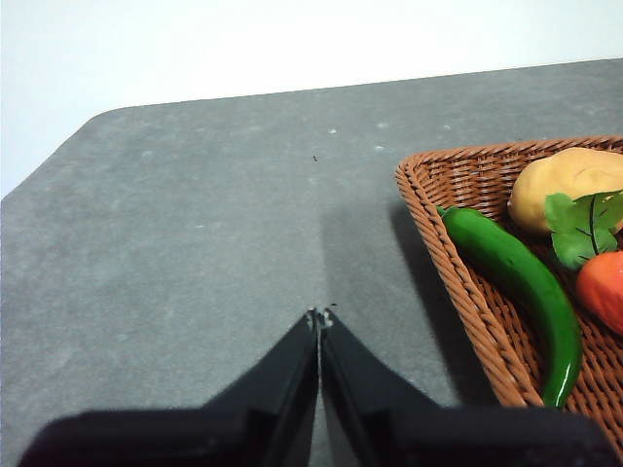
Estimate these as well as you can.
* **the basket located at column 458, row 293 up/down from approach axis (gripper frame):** down: 1.4 inches
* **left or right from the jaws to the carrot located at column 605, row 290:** right
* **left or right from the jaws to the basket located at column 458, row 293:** right
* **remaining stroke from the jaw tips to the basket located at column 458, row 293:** 3.3 inches
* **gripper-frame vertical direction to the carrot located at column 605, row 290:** down
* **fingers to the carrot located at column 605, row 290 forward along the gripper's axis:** 3.9 inches
